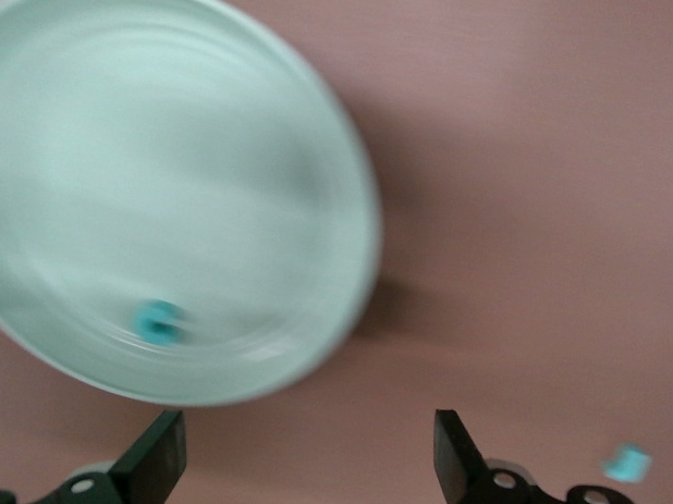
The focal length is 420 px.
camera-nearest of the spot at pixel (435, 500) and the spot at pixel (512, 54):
the spot at pixel (512, 54)
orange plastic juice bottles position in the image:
not found
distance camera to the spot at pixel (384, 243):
219mm
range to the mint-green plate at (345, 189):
192mm
